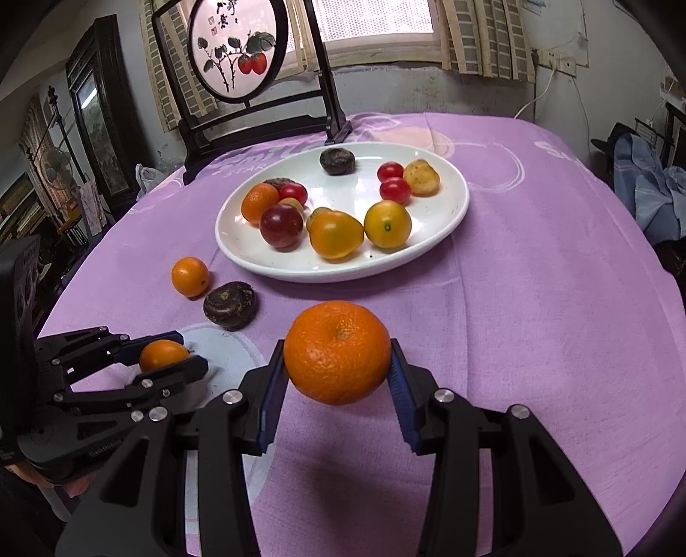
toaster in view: no
point (153, 148) depth from viewpoint: 118.8 cm
dimpled mandarin visible: yes
nearer item, point (225, 97) vs point (487, 189): point (487, 189)
